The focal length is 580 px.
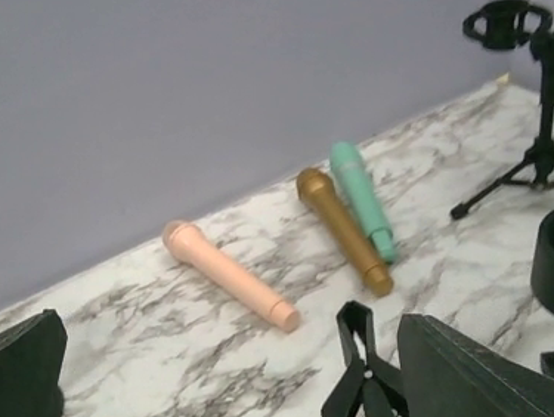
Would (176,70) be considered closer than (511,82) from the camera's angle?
Yes

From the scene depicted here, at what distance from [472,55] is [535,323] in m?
0.532

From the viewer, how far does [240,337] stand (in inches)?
24.09

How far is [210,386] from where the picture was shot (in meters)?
0.563

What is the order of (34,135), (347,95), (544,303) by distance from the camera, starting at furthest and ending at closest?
(347,95) → (34,135) → (544,303)

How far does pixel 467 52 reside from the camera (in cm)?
93.9

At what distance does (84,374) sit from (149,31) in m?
0.398

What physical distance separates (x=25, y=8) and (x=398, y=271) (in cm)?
48.9

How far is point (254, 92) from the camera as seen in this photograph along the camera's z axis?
31.00 inches

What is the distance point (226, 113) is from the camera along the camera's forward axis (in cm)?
77.9

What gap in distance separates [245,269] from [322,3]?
1.215ft

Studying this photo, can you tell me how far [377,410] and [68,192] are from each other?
0.568m

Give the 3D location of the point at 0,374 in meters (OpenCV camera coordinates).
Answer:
(-0.054, 0.032, 0.108)

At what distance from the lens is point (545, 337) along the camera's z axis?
537mm

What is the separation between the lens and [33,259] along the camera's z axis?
0.735 m

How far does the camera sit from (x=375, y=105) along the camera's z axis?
89.6cm

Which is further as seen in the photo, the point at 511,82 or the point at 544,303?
the point at 511,82

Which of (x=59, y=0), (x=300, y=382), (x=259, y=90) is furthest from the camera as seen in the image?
(x=259, y=90)

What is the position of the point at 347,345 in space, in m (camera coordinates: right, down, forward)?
(0.036, 0.069, 0.289)

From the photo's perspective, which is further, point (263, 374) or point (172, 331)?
point (172, 331)

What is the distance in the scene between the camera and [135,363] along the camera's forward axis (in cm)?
60.9

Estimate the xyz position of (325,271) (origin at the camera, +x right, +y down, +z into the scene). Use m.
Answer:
(0.056, 0.074, 0.672)

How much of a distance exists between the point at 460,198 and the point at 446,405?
0.658 m
